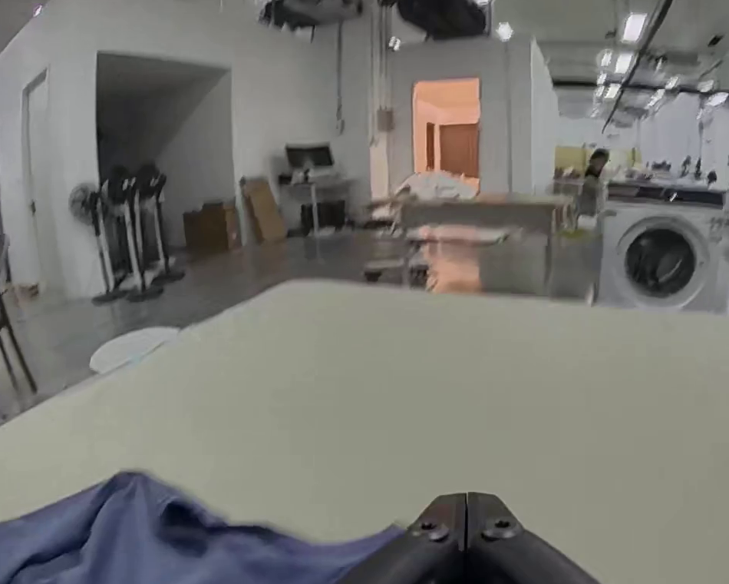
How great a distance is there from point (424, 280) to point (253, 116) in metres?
3.63

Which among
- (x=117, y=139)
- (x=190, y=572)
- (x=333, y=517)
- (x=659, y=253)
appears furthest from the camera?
(x=117, y=139)

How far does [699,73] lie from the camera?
18.792ft

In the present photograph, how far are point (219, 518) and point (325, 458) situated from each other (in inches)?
5.84

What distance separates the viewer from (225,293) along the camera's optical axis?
3473 mm

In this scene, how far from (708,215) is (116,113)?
7187mm

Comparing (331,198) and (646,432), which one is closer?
(646,432)

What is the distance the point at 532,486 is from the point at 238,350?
567 mm

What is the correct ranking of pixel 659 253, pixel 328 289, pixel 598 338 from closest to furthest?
pixel 598 338
pixel 328 289
pixel 659 253

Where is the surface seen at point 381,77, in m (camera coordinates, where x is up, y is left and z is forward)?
(3.472, -0.150, 6.563)

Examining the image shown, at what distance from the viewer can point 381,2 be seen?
5541mm

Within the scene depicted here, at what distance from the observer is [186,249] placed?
5901 mm

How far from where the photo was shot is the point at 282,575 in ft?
0.97

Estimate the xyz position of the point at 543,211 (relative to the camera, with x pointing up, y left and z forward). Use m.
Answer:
(0.381, -0.816, 1.870)

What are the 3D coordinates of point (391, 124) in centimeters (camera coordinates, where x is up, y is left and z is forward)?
(282.2, -37.5, 705.1)

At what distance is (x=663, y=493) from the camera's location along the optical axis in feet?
1.07

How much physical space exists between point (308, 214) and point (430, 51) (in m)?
3.36

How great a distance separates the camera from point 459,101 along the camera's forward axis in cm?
688.0

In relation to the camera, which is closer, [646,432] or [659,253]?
[646,432]

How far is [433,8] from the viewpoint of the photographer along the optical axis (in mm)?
5189

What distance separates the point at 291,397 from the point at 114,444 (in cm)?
25.8

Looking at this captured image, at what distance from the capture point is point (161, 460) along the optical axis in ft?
1.54

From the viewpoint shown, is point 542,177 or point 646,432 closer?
point 646,432
